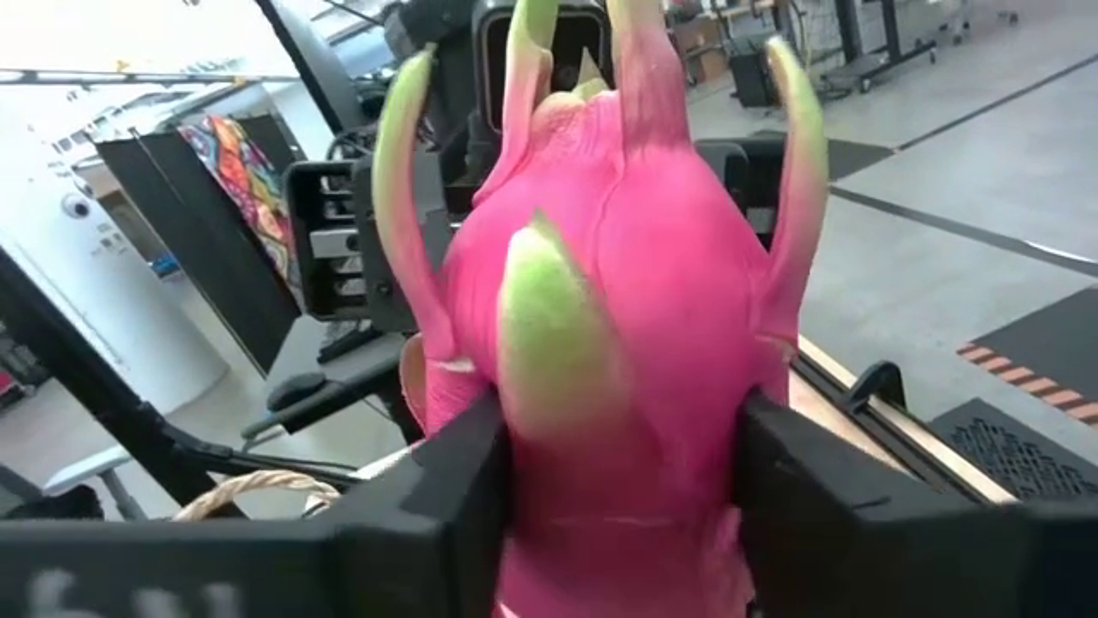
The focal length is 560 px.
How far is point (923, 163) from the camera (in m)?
2.997
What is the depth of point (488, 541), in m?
0.079
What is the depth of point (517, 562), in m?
0.096
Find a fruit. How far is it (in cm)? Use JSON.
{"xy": [599, 273], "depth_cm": 8.7}
